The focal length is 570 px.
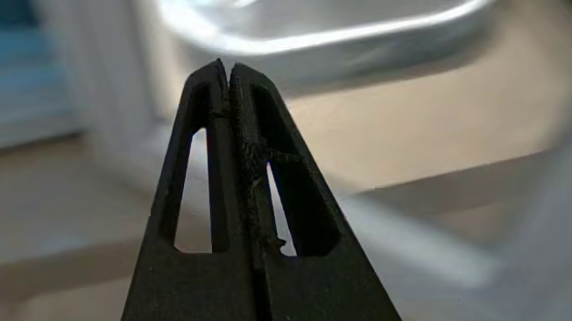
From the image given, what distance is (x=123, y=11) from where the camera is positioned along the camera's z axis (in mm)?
354

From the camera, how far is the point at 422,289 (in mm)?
406

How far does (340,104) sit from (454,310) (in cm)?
23.7

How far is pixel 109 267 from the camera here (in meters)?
0.504

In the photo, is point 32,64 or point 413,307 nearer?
point 413,307

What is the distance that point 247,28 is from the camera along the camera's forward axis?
608mm

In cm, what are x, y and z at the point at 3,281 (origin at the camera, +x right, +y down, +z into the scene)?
(-24.9, 10.8, 47.8)

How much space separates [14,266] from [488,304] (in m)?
0.362

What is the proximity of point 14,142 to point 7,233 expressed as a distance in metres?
0.088

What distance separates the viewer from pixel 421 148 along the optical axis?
0.549m

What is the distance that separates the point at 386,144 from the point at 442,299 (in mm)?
181

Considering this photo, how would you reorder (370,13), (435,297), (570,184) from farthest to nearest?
(370,13)
(435,297)
(570,184)

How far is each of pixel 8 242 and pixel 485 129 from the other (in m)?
0.444

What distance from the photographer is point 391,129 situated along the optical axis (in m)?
0.561

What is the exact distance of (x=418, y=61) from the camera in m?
0.603

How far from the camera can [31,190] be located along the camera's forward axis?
1.641 ft

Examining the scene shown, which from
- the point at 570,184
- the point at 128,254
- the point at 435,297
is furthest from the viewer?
the point at 128,254

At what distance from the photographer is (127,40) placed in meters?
0.373

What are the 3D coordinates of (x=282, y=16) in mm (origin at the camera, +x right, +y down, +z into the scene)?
(-6, -162, 641)

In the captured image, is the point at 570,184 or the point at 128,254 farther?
the point at 128,254

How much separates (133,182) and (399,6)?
35.8cm

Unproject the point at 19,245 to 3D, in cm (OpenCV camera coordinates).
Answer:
(-23.1, 7.5, 47.1)

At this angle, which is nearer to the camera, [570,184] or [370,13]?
[570,184]
